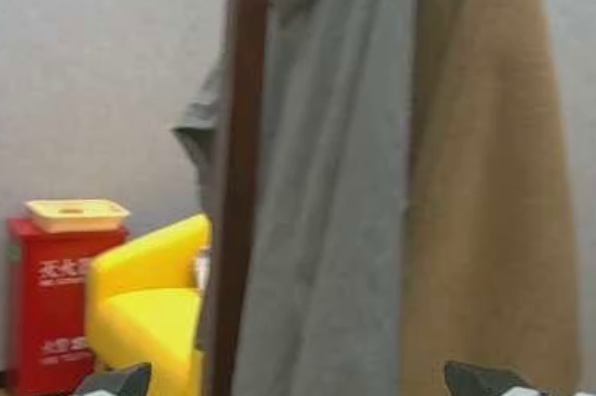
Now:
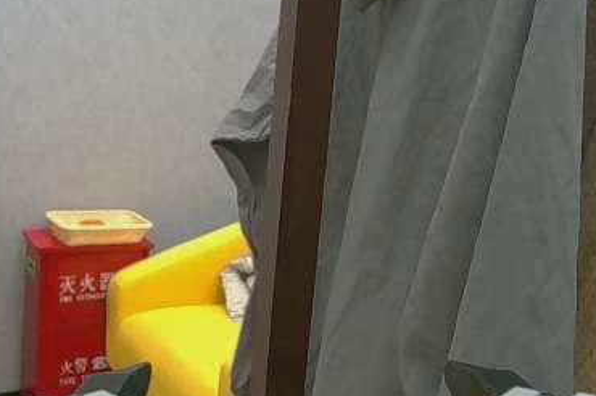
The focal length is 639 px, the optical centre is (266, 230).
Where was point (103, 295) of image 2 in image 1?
[82, 279]
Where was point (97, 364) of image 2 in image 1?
[77, 344]
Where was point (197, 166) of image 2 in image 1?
[169, 157]
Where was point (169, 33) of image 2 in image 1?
[144, 32]
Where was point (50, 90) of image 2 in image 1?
[30, 87]
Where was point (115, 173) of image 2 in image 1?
[92, 165]
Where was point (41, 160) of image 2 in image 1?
[22, 152]
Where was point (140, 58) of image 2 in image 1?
[116, 56]
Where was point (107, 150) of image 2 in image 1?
[84, 143]
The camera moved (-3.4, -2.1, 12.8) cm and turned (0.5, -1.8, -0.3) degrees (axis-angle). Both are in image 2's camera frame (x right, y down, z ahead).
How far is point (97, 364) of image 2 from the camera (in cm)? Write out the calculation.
Same point in image 1: (77, 344)
Lens distortion: small
Corrected for the turn = (77, 344) rotated by (-0.5, 1.8, 0.3) degrees = (98, 348)
Shift in y = 348 - 364 = -16 px
Pixels from centre = 348 - 230 = 118 px
Depth = (focal length * move down - pixels from centre * move ahead) / shift = (639 * (-2.1) - 118 * 12.8) / (-16) = (-1341.9 - 1510.4) / (-16) = -2852.3 / (-16) = 178.3 cm
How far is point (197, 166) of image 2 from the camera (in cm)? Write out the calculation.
Same point in image 1: (169, 157)
Lens distortion: small
Corrected for the turn = (169, 157) rotated by (-0.5, 1.8, 0.3) degrees = (190, 162)
Shift in x = 190 - 197 = -7 px, too small to triangulate
Depth: about 208.6 cm
